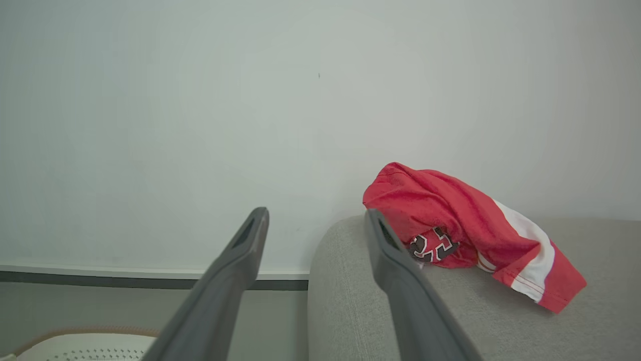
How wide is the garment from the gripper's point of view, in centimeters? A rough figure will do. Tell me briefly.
10 centimeters, roughly.

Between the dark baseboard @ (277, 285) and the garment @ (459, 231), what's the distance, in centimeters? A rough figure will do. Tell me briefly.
Around 57 centimeters.

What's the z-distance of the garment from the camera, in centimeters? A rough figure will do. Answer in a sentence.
It's about 30 centimeters away.

